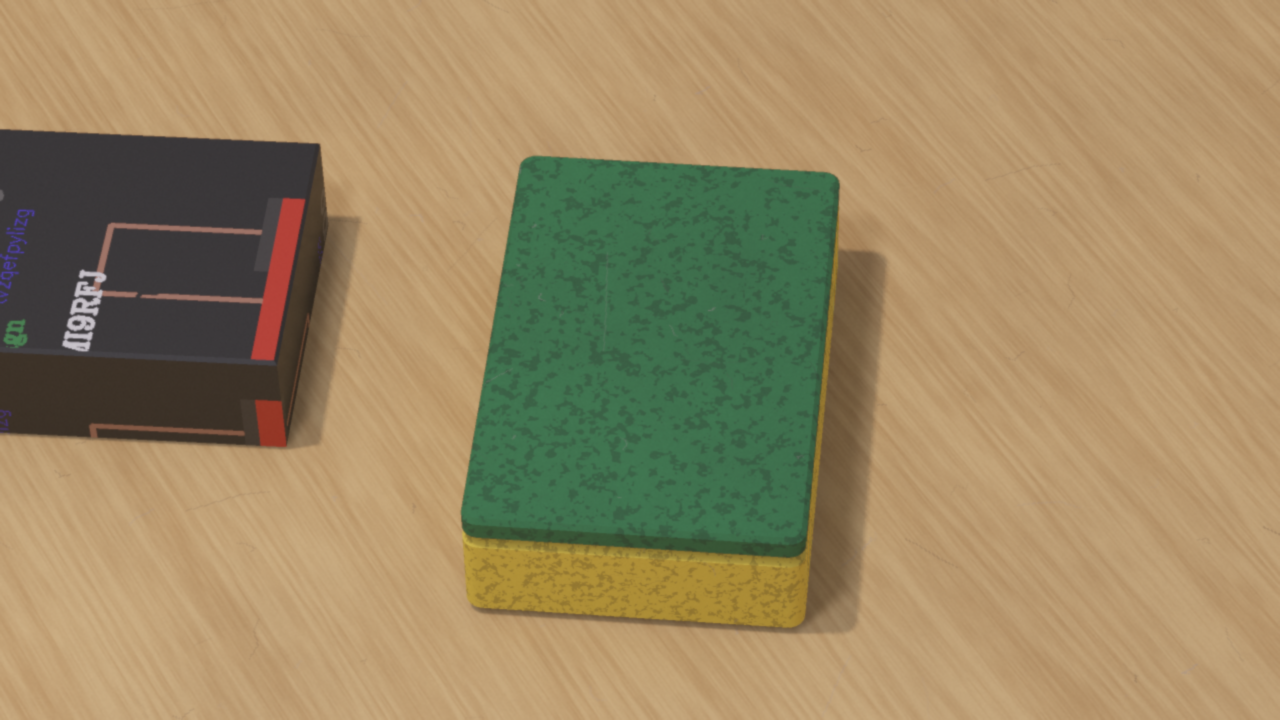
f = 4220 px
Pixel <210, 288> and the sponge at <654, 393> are four inches apart.
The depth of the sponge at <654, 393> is thirty-four inches.
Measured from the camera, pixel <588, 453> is thirty-four inches away.
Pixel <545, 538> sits thirty-four inches from the camera.
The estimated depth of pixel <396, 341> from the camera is thirty-six inches.
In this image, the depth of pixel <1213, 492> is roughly thirty-five inches.
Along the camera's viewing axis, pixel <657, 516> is thirty-four inches out.
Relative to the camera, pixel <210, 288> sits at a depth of thirty-five inches.
